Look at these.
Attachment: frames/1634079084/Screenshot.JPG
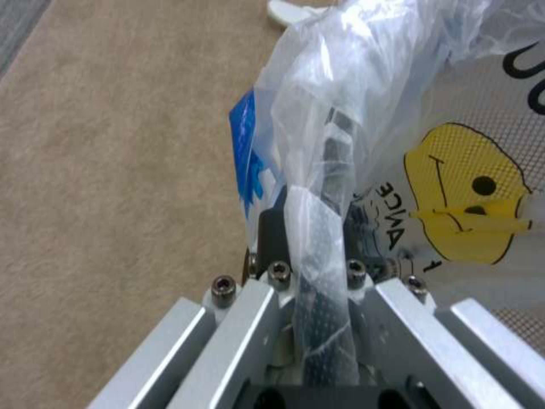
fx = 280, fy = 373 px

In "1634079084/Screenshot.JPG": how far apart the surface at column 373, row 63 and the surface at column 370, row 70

3 millimeters.

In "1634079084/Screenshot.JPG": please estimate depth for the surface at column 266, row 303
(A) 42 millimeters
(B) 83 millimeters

(B)

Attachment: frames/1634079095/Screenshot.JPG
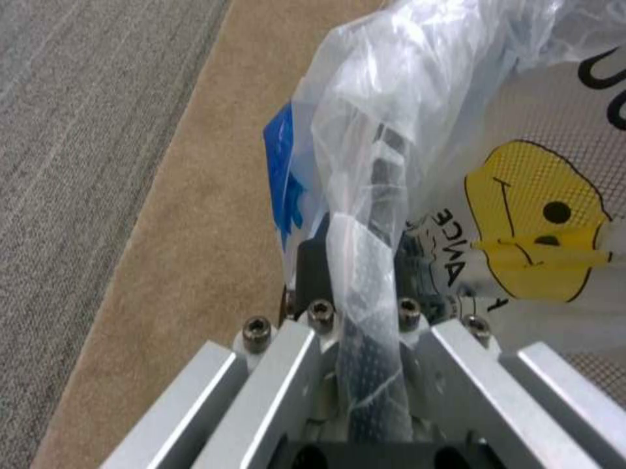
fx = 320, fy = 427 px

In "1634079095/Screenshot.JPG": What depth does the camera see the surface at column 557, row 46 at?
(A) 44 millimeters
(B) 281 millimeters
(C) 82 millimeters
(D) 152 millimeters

(D)

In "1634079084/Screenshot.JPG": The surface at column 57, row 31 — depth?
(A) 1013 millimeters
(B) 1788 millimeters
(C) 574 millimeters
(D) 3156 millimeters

(C)

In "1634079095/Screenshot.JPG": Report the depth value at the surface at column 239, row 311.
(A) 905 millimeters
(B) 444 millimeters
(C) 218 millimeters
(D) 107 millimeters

(B)

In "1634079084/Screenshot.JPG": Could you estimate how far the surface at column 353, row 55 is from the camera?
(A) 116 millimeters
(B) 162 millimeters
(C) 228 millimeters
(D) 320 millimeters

(A)

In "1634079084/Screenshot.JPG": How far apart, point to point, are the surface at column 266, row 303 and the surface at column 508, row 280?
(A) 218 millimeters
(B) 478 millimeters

(A)

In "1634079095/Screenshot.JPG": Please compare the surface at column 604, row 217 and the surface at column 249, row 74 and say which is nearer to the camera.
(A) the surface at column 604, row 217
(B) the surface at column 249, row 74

(A)

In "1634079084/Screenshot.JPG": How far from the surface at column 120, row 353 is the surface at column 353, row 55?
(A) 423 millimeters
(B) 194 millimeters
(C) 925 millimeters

(A)

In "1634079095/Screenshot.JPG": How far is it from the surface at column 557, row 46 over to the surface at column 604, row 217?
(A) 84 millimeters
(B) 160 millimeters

(A)

